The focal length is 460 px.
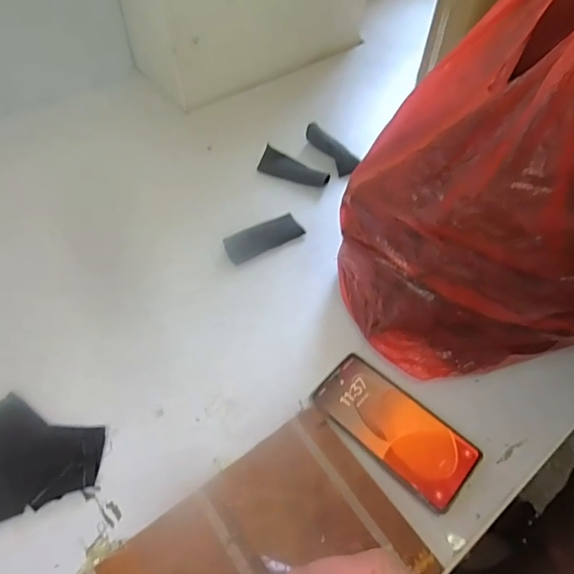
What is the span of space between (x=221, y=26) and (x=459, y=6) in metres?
0.440

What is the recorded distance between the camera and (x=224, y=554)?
0.386m

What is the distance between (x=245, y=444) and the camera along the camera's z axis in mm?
446

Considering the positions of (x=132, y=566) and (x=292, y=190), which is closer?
(x=132, y=566)

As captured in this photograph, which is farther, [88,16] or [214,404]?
[88,16]

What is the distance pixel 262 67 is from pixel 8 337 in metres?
0.671

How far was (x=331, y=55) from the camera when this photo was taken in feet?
2.932

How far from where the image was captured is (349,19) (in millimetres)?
859

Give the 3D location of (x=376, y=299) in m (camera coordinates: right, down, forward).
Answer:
(0.093, 0.013, 0.478)

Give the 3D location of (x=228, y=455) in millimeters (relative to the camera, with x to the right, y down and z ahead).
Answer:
(-56, 162, 441)

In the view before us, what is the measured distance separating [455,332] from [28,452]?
1.385ft

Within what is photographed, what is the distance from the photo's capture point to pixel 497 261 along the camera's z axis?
14.40 inches

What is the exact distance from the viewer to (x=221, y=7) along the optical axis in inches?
32.53

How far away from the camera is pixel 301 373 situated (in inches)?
19.05

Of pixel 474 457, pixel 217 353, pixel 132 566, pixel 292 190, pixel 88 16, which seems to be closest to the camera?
pixel 132 566

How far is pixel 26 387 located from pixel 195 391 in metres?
0.174

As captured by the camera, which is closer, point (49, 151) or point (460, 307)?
point (460, 307)

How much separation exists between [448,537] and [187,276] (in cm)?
40.2

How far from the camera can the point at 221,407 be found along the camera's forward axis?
473mm

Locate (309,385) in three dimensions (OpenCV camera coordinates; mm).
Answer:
(23, 101, 474)

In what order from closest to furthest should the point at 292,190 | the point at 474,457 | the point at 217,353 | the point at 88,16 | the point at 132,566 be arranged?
the point at 132,566 < the point at 474,457 < the point at 217,353 < the point at 292,190 < the point at 88,16

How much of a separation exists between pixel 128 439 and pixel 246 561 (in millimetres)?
161

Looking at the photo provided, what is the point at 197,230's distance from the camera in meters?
0.629
